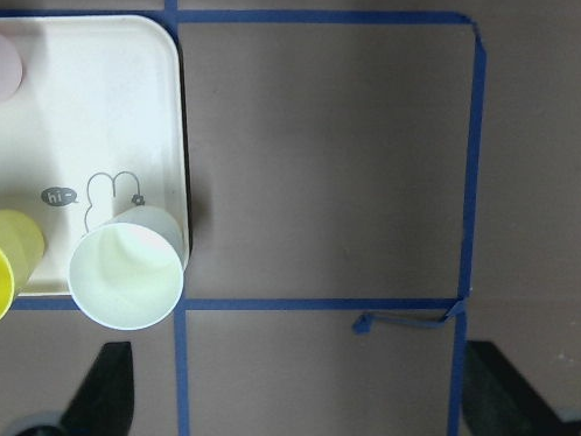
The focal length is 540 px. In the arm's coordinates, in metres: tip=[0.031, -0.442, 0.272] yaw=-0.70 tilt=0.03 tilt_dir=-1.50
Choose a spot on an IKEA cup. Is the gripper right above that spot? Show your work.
IKEA cup: pixel (126, 266)
Spot straight below the gripper: (271, 182)
Error right in the image ≈ -0.121 m
Error up in the image ≈ -0.066 m
Image right, in the arm's axes = (cos(yaw), sin(yaw)) = (cos(-0.70), sin(-0.70)) = (0.765, -0.644)
Image up, in the arm's axes = (-sin(yaw), cos(yaw)) = (0.644, 0.765)
Move = error right * image right + error up * image up = -0.121 * (0.765, -0.644) + (-0.066) * (0.644, 0.765) = (-0.135, 0.027) m
New position = tip + move = (0.031, -0.442) + (-0.135, 0.027) = (-0.104, -0.415) m
Length of the move = sqrt((-0.135)^2 + 0.027^2) = 0.138 m
Lined up (within 0.02 m)? 0.138 >= 0.02, so no
